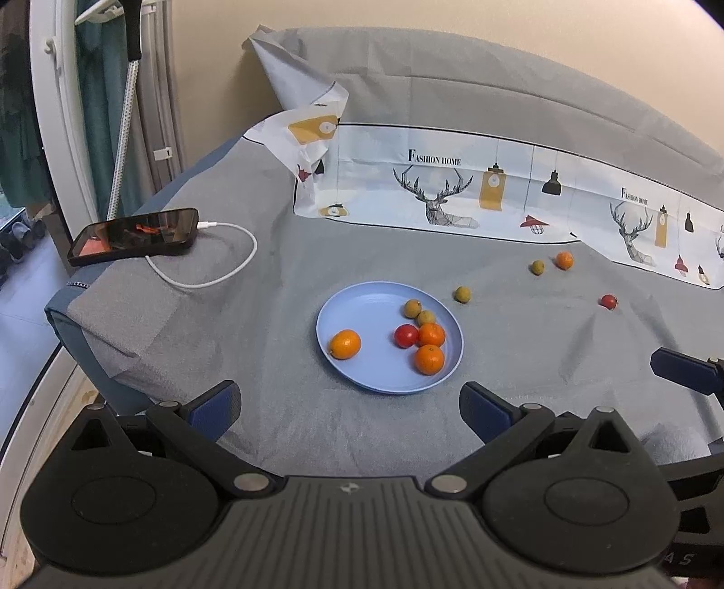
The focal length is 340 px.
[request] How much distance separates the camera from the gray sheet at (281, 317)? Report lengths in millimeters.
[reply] It's about 465 mm away.
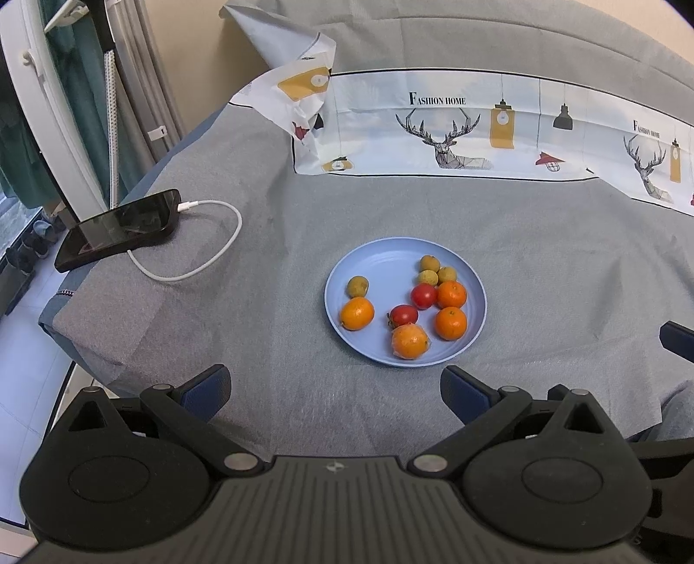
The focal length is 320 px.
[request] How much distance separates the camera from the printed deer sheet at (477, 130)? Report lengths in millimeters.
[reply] It's about 612 mm away.
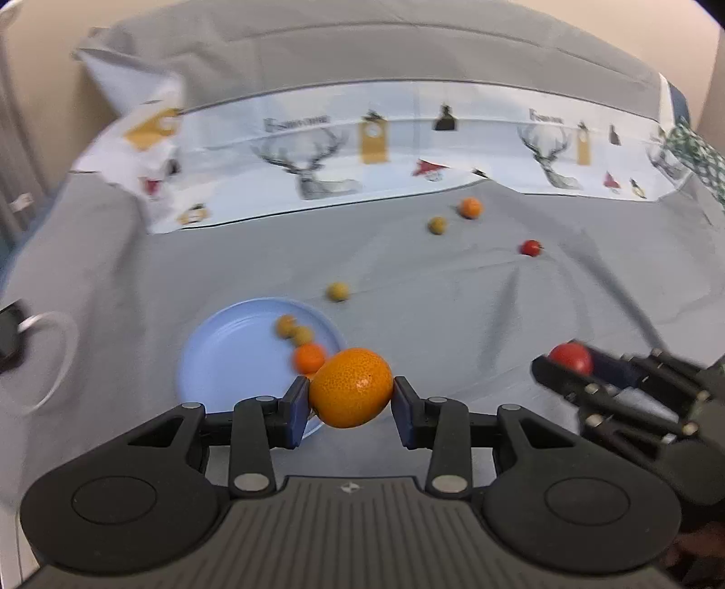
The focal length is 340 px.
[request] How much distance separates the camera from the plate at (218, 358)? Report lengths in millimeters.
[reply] It's about 375 mm away.
